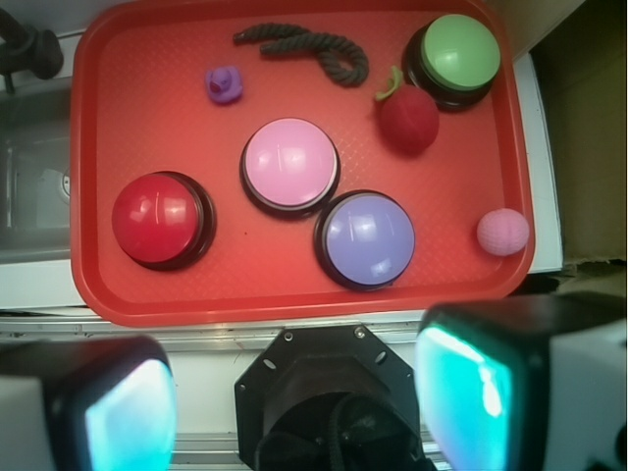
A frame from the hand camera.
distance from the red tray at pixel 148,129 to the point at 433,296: 29.6 cm
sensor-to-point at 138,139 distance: 28.9 cm
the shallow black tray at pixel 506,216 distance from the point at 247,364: can't see any shallow black tray
